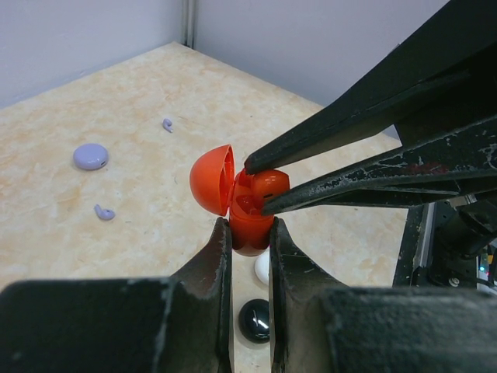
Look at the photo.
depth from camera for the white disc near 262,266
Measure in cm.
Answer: 39.1
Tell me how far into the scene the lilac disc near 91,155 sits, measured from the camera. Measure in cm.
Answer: 46.7
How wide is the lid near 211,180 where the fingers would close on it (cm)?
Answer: 2.1
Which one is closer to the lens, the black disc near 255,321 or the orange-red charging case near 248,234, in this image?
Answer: orange-red charging case
